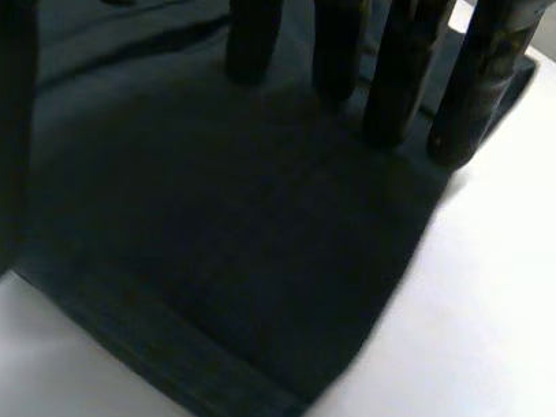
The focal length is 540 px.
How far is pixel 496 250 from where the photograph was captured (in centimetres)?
24.2

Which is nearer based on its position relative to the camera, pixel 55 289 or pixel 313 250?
pixel 55 289

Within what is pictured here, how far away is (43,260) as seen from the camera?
135mm

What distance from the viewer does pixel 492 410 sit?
0.172 metres

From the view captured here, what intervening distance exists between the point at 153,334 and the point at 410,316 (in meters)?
0.093

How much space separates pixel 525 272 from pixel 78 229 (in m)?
0.190

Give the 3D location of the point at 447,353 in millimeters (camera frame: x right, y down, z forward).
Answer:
(57, 49, 182)

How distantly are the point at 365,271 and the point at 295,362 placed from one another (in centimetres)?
5.1

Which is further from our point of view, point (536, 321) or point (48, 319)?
point (536, 321)

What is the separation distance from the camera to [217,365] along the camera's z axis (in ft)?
0.439

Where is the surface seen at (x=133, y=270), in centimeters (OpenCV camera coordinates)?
(-4.0, 1.7, 14.5)

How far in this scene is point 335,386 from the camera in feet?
0.488

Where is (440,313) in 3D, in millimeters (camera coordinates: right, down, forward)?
(58, 38, 195)

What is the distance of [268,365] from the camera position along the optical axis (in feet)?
0.463

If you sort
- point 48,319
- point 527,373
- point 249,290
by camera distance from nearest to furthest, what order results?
point 48,319 < point 249,290 < point 527,373

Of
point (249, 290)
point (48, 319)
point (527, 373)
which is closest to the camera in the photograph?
point (48, 319)

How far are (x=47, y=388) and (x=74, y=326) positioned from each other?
0.018 m

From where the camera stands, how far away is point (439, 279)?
0.207 m

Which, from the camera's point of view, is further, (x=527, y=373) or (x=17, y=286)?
(x=527, y=373)

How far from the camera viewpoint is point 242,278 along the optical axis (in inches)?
6.26

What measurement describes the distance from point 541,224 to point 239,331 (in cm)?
20.1

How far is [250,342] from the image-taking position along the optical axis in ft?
0.473

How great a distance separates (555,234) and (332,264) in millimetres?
159
